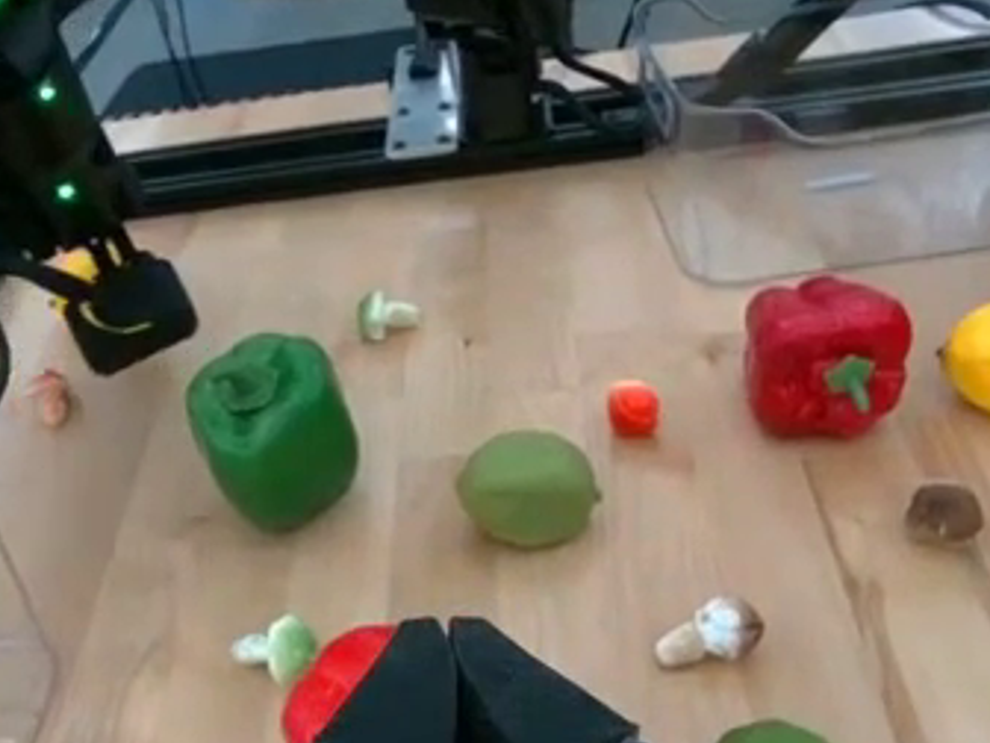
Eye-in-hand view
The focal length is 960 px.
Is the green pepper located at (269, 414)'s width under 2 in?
nope

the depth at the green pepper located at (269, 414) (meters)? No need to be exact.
Its depth is about 0.42 m.

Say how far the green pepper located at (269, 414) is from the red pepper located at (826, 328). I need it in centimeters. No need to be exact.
They're about 25 cm apart.

